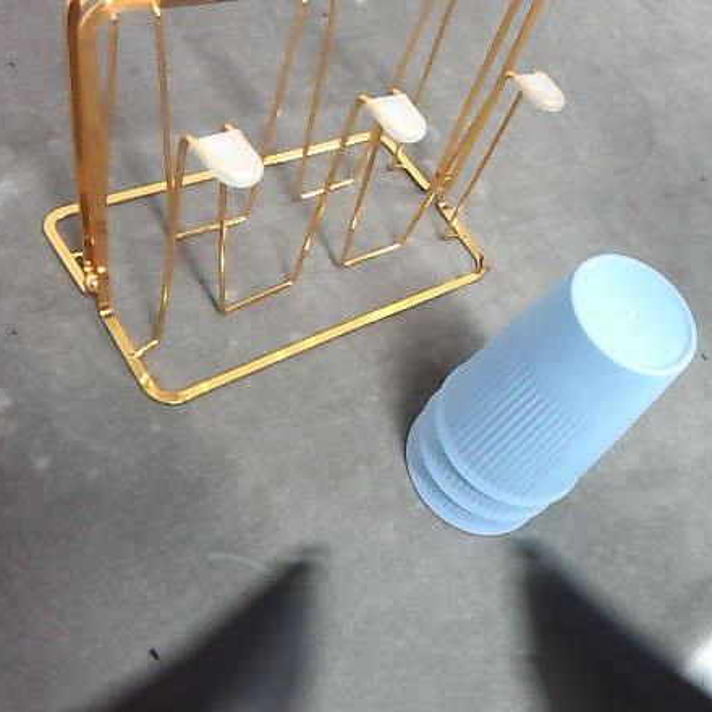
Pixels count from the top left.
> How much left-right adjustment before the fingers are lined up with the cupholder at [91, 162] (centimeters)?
13.7 centimetres left
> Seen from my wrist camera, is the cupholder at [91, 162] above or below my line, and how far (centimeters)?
5.2 centimetres up
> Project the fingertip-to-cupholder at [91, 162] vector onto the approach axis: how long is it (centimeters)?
Around 21.6 centimetres
